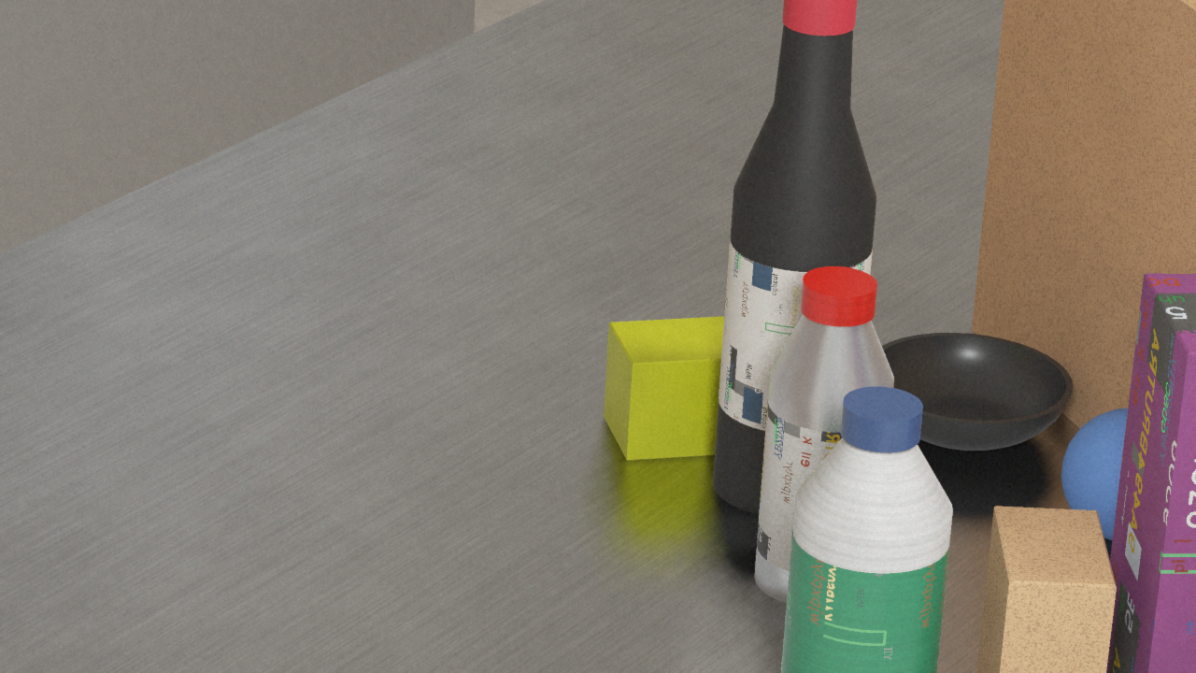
I want to know how far point <746, 234> is from the camera. In metres, please.
1.69
Give me the depth of point <67, 444>. In metres, please.
1.76
The bottle @ <789, 226> from the bowl @ <978, 388>, distance (metres)?
0.20
Find out if the bottle @ <789, 226> is farther than 4 metres from the camera
Nope.
point <599, 579> vs point <618, 44>, which is further away
point <618, 44>
What is the true 3D distance from point <1194, 236> to point <935, 451> (metres)?
0.16
2.7 metres — is the bowl @ <978, 388> closer than that to the camera?
Yep.
Is distance camera to point <935, 451> smaller than 0.9 metres?
Nope.
